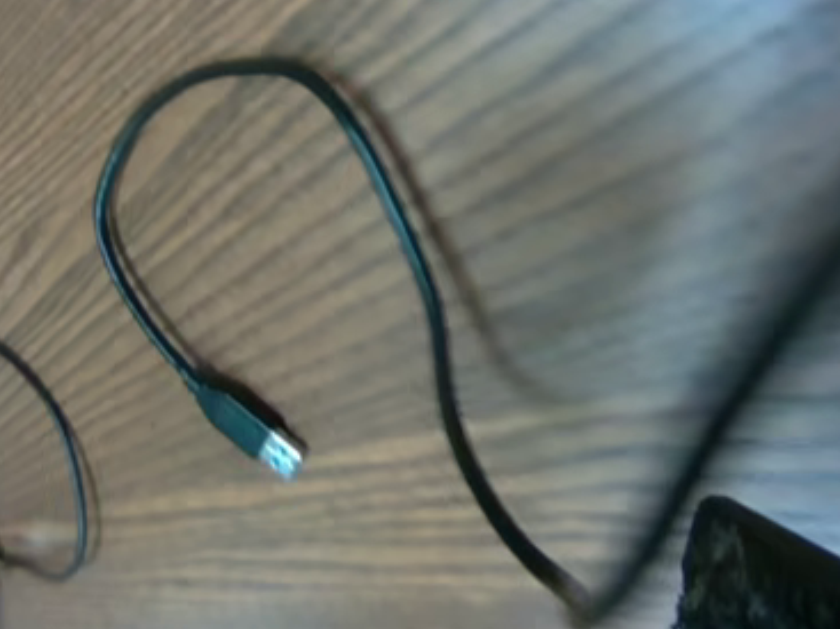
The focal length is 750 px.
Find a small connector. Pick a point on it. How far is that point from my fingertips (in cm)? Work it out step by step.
Where the fingertips would meet: pixel (325, 532), depth: about 9.5 cm
Small connector: pixel (246, 419), depth: about 24.8 cm
Forward = object depth - fingertip depth = 24.8 - 9.5 = 15.3 cm
Right of the fingertips: about -2.7 cm
Down from the fingertips: about 1.9 cm
Total distance = sqrt(forward^2 + right^2 + down^2) = sqrt(15.3^2 + (-2.7)^2 + 1.9^2) = 15.7 cm
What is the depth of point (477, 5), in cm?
16.8
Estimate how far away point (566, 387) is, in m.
0.184
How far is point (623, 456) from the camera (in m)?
0.181
